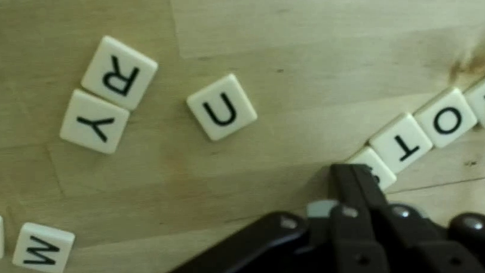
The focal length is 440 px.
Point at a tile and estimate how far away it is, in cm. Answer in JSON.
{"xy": [220, 106], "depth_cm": 15.1}
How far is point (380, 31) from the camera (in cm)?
15.1
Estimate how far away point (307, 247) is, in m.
0.12
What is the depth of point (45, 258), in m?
0.17
